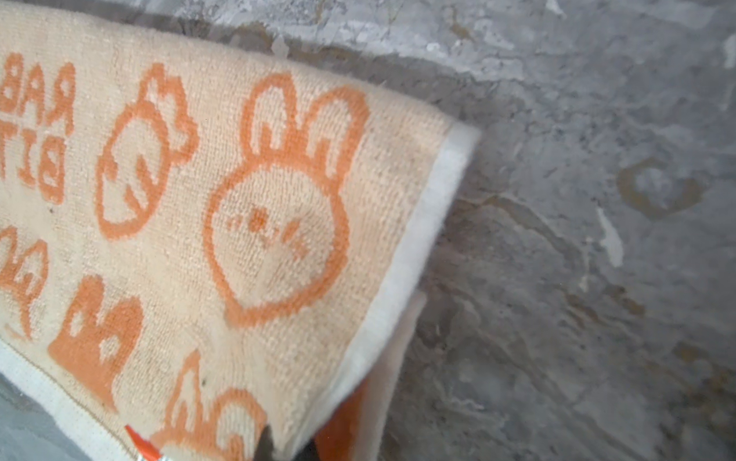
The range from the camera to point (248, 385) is 10 cm.
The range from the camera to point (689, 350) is 10 cm.
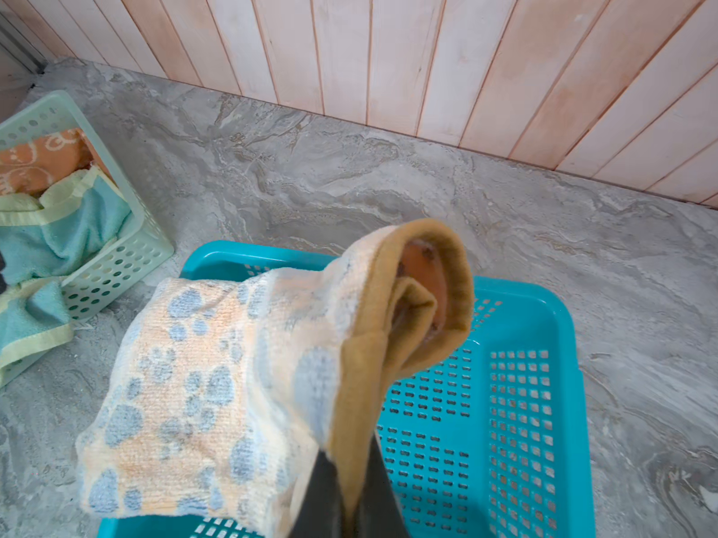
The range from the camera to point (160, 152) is 44 cm.
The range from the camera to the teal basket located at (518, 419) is 29 cm.
